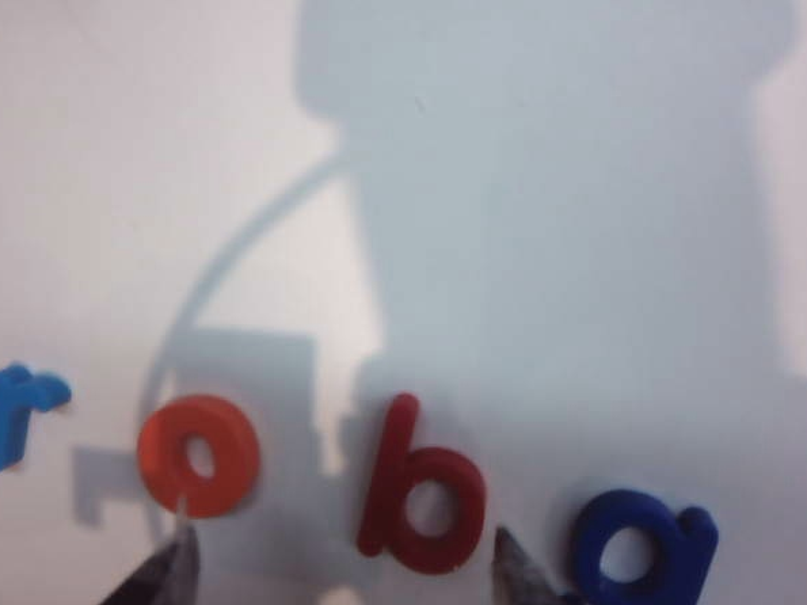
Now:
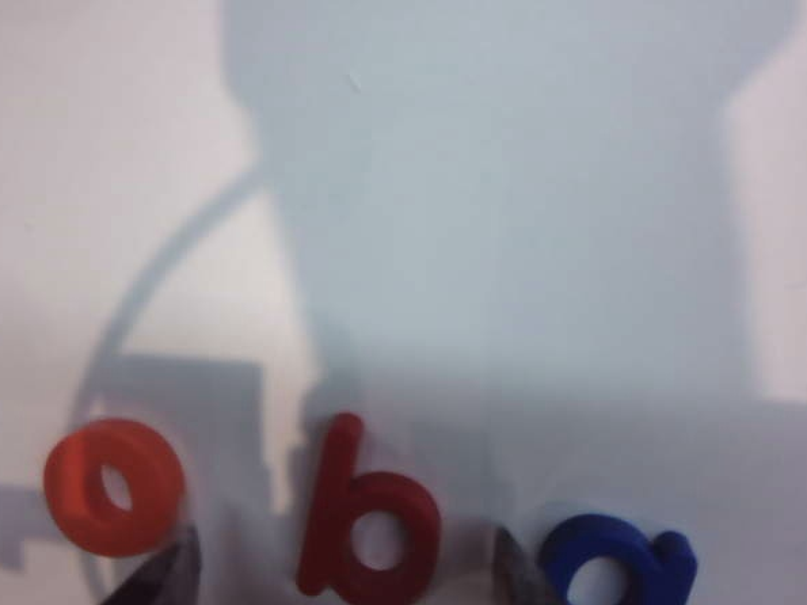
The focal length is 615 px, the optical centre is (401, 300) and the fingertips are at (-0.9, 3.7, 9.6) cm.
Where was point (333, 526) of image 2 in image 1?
[391, 494]
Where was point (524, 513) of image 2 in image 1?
[562, 486]
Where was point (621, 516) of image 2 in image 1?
[650, 491]
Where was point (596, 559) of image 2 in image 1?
[626, 529]
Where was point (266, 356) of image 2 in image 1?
[339, 336]
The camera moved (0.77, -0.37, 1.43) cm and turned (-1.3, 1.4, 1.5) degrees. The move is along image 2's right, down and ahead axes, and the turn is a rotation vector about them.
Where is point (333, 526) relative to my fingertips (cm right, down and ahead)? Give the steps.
Same point in image 1: (391, 494)
Lens distortion: small
Corrected for the turn = (391, 494) rotated by (1.3, -1.4, -1.5) degrees = (381, 479)
Disparity in x = 381 - 333 = 48 px
Pixels from centre = 381 - 401 = -20 px
Depth = (focal length * move right - pixels from centre * move ahead) / disparity = (615 * 0.77 - (-20) * 1.43) / 48 = (473.55 - (-28.6)) / 48 = 502.15 / 48 = 10.5 cm
Right of the camera = (x - centre x) * depth / focal length = (333 - 401) * 10.5 / 615 = -1.2 cm
Down from the camera = (y - centre y) * depth / focal length = (526 - 300) * 10.5 / 615 = 3.9 cm
From the fingertips = (right, down, depth) - fingertips = (-1.2, 3.9, 10.5) - (-0.9, 3.7, 9.6) = (-0.3, 0.2, 0.9) cm
Between the fingers? maybe
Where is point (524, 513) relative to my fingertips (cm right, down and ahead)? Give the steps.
Same point in image 1: (562, 486)
Lens distortion: small
Corrected for the turn = (562, 486) rotated by (1.3, -1.4, -1.5) degrees = (550, 466)
Disparity in y = 466 - 513 = -47 px
Pixels from centre = 466 - 300 = 166 px
Depth = (focal length * move down - pixels from centre * move ahead) / disparity = (615 * (-0.37) - 166 * 1.43) / (-47) = (-227.55 - 237.38) / (-47) = -464.93 / (-47) = 9.9 cm
Right of the camera = (x - centre x) * depth / focal length = (524 - 401) * 9.9 / 615 = 2.0 cm
Down from the camera = (y - centre y) * depth / focal length = (513 - 300) * 9.9 / 615 = 3.4 cm
From the fingertips = (right, down, depth) - fingertips = (2.0, 3.4, 9.9) - (-0.9, 3.7, 9.6) = (2.9, -0.3, 0.3) cm
Between the fingers? maybe
